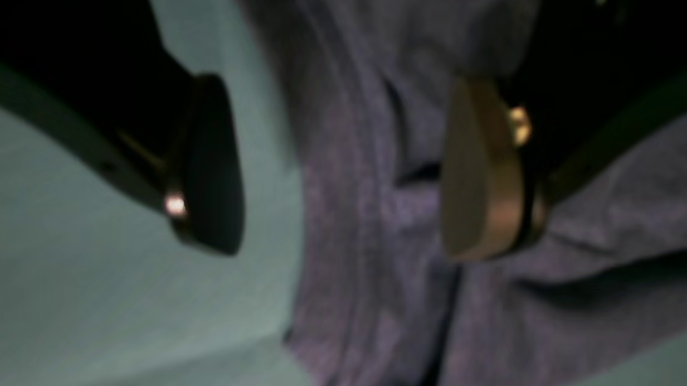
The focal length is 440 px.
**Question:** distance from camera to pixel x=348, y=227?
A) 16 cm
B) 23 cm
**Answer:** A

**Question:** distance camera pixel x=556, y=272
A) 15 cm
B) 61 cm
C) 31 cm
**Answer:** A

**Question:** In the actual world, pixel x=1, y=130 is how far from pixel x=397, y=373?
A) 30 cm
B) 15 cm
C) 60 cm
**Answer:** B

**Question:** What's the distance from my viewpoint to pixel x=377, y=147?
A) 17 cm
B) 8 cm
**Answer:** A

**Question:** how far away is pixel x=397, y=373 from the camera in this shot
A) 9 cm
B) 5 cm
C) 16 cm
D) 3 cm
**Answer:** C

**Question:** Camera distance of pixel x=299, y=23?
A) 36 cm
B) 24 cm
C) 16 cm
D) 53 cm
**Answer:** C

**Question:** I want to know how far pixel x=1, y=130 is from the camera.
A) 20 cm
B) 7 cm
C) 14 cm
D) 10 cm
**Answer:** C

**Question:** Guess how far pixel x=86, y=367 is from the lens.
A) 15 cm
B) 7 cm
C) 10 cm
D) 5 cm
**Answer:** A

